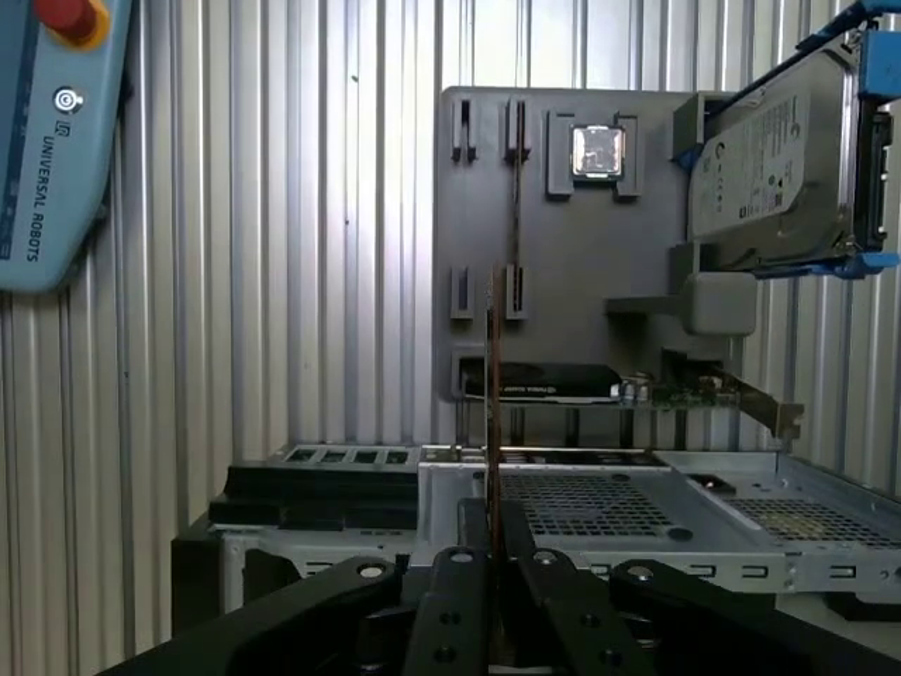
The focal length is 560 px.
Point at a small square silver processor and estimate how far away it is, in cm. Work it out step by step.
Pixel: (599, 144)
Endpoints: (598, 126), (598, 179)
Size in pixels = 179 - 126 = 53 px
Physical size ~ 3.5 cm
Distance from the camera = focal length * physical size / size in pixels = 560 * 3.5 / 53 = 37.0 cm
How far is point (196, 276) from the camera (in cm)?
38.3
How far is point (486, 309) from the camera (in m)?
0.36
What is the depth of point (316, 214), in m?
0.38
